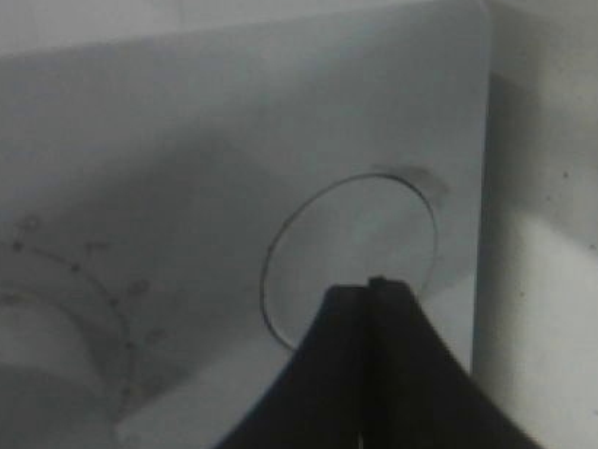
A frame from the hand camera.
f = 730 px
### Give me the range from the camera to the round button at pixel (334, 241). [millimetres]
Looks like 123 millimetres.

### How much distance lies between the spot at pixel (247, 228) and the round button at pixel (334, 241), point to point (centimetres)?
Estimated: 1.6 centimetres.

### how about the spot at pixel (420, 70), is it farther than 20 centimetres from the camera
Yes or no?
no

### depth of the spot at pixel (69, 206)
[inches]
It's 4.0 inches away.

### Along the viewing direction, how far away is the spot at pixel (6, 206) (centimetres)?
Maybe 9.9 centimetres.

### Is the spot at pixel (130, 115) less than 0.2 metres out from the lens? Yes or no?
yes

